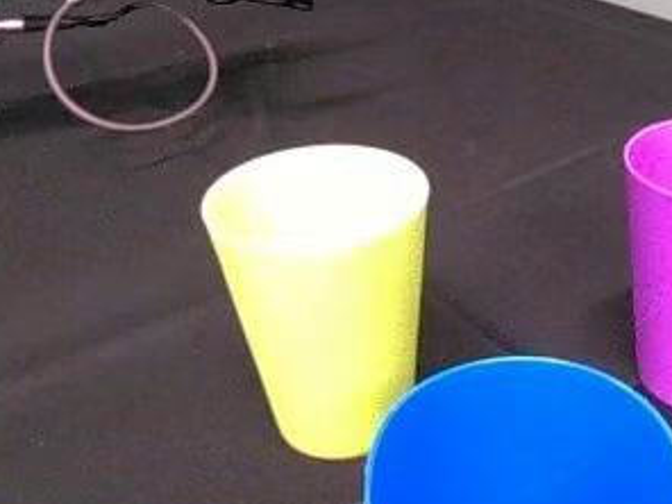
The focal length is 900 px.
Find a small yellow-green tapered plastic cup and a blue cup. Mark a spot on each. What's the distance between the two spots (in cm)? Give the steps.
Small yellow-green tapered plastic cup: at (348, 355), depth: about 25.0 cm
Blue cup: at (530, 486), depth: about 18.7 cm
Gap in the image plane: about 5.1 cm
Depth gap = 25.0 - 18.7 = 6.3 cm
Straight-line distance = sqrt(gap in the image plane^2 + depth gap^2) = sqrt(5.1^2 + 6.3^2) = 8.1 cm
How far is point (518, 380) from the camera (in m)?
0.18
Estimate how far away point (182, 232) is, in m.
0.40
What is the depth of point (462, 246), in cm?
38.5
